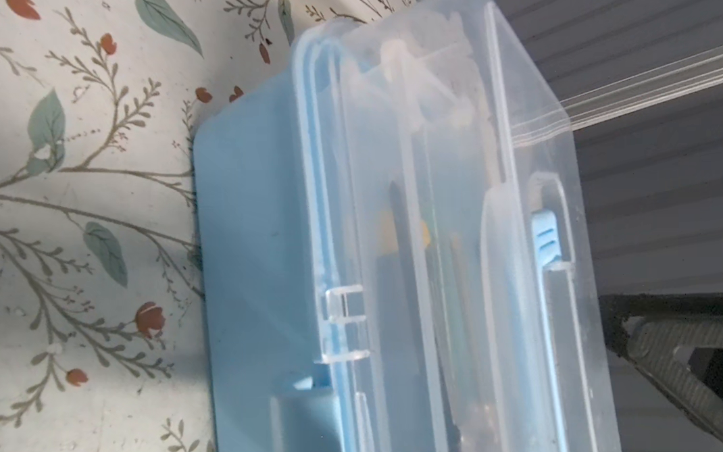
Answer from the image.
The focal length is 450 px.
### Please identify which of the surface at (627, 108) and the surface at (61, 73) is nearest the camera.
the surface at (61, 73)

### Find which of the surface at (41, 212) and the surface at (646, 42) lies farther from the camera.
the surface at (646, 42)

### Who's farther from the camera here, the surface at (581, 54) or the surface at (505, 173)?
the surface at (581, 54)

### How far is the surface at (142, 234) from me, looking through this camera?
around 17.1 centimetres

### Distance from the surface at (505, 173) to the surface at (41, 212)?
around 14.3 centimetres

